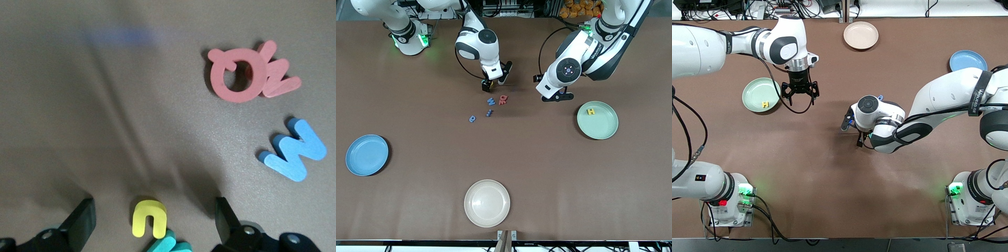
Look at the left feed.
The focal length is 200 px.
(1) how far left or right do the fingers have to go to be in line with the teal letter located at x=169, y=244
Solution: right 1.1 centimeters
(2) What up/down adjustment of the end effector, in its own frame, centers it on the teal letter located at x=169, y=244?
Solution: down 1.9 centimeters
